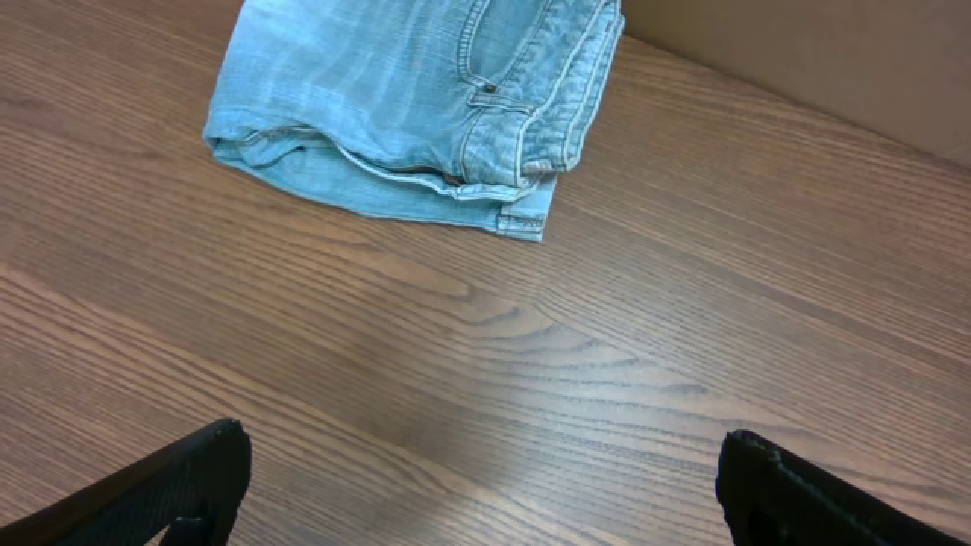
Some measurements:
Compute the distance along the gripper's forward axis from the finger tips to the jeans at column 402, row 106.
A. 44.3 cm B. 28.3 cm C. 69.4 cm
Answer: B. 28.3 cm
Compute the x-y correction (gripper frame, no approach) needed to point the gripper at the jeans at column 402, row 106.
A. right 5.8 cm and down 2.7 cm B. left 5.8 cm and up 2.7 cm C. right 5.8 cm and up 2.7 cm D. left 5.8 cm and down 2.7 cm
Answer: B. left 5.8 cm and up 2.7 cm
